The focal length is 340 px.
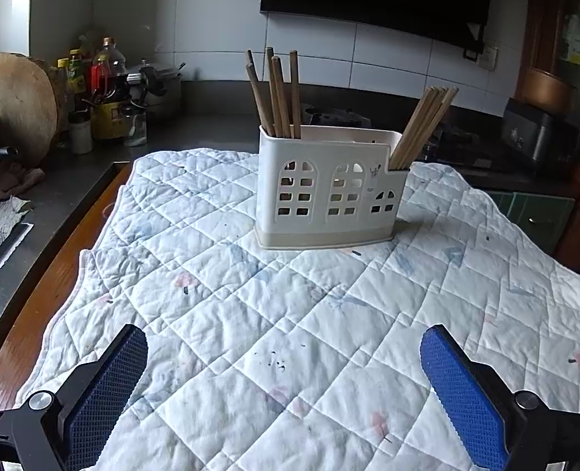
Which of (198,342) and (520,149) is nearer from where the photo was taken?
(198,342)

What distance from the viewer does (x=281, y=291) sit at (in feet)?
1.192

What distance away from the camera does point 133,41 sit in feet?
3.259

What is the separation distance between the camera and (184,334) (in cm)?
29.9

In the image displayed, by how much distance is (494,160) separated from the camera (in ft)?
3.321

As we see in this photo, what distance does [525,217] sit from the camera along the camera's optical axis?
97.0 cm

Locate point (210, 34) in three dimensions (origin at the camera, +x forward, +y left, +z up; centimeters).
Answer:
(103.4, 27.6, 70.7)

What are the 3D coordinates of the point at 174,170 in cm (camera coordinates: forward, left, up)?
(61.7, 21.8, 12.4)

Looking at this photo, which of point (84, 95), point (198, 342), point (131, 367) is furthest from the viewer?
point (84, 95)

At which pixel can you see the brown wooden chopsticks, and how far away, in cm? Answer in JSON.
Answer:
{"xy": [278, 96], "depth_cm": 31.5}

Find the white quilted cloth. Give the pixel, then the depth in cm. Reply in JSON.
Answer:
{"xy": [281, 317], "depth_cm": 33.1}

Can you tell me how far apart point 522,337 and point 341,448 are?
25.3 centimetres

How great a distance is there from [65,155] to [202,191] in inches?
19.07

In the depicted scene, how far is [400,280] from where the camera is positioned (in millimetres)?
396

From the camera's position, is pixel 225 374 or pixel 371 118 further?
pixel 371 118

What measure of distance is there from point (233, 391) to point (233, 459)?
0.198 feet

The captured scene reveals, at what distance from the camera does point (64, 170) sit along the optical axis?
2.124ft

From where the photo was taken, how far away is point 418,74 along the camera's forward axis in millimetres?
1201

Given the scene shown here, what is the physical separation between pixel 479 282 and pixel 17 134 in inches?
36.82
